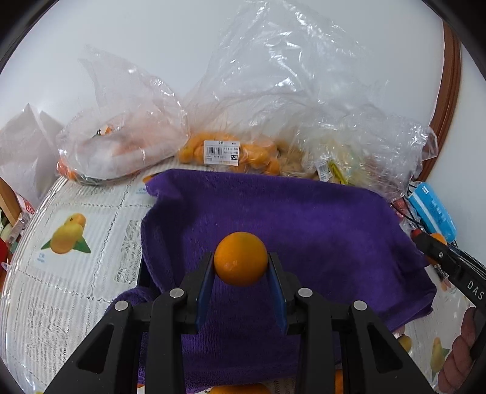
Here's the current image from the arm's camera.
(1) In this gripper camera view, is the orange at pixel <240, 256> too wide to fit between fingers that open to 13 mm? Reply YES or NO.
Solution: YES
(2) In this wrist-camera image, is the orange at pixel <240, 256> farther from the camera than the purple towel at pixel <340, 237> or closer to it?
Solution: Closer
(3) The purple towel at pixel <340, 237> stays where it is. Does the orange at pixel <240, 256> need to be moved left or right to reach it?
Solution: Right
